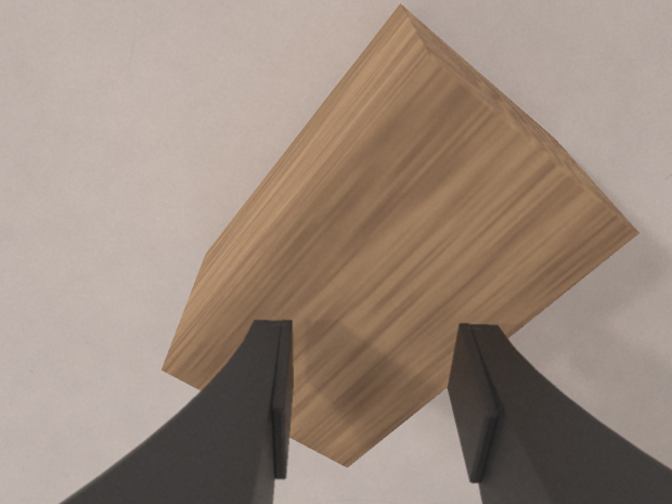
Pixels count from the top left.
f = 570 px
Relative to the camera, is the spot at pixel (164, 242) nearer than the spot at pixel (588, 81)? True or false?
False.
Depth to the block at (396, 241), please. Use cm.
10.9
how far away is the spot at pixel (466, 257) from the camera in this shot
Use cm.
11.1
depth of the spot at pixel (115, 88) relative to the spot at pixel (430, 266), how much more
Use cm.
3.3
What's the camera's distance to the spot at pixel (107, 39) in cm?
13.8
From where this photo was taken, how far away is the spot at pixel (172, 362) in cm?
12.6
